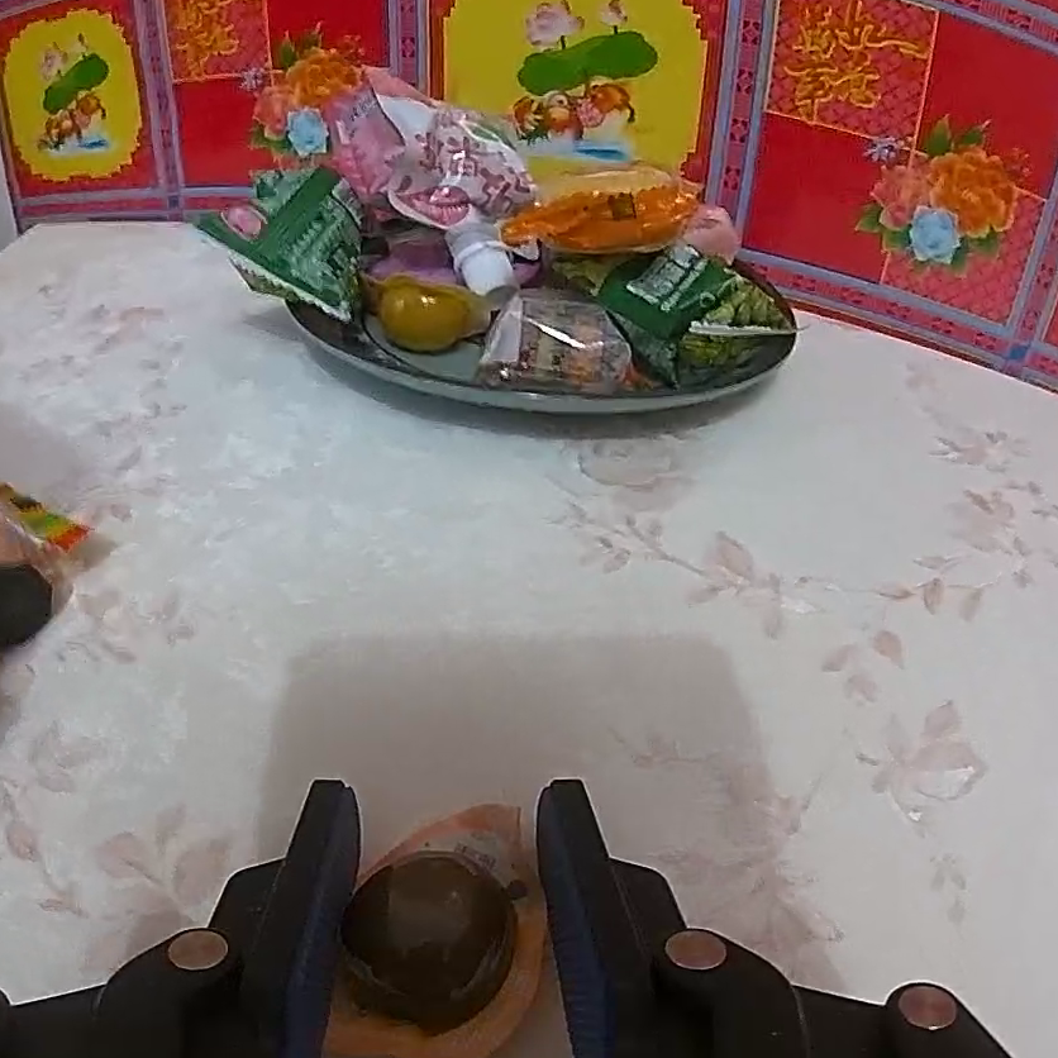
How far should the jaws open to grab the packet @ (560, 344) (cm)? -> 3.9cm
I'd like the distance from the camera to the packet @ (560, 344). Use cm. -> 20.2cm
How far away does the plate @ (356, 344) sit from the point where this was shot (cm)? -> 22.7cm
